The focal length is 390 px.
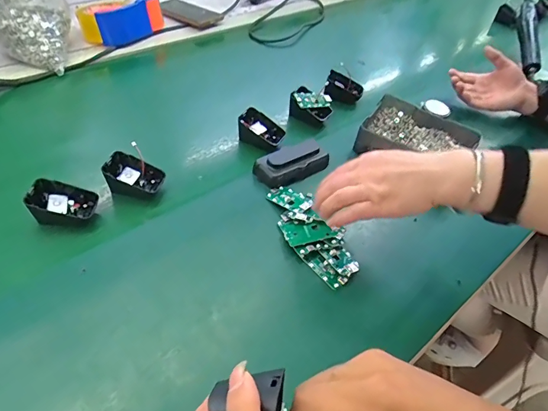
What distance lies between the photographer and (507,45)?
1.029 m

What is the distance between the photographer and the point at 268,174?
0.519 metres

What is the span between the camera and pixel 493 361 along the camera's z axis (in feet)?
2.993

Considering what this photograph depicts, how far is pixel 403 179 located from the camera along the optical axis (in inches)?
14.64

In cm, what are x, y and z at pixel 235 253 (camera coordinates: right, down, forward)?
(-4.4, 5.4, 44.2)

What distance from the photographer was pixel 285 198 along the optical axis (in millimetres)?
497

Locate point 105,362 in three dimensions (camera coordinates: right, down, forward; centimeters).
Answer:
(-14.9, 13.8, 34.4)

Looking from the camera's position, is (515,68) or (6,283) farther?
(515,68)

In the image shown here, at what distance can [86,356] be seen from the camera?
346mm

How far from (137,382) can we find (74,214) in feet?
0.684

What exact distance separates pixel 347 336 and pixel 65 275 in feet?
0.983

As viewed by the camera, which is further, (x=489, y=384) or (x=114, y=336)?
(x=489, y=384)

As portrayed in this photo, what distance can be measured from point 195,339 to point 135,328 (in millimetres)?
56

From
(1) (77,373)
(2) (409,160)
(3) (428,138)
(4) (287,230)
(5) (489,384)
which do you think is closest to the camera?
(1) (77,373)

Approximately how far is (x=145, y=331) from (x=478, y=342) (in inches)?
32.68

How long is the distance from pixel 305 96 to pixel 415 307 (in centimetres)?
36.6

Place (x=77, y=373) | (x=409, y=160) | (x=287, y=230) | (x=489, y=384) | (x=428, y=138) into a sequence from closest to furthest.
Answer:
(x=77, y=373) < (x=409, y=160) < (x=287, y=230) < (x=428, y=138) < (x=489, y=384)

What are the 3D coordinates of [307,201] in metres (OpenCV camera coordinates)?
(0.042, -0.005, 0.488)

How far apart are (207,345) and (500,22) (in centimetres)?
111.5

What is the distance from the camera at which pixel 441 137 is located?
23.94 inches

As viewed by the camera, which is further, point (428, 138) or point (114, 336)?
point (428, 138)

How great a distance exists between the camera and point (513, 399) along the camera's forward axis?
2.492 ft

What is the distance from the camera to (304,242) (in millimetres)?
445
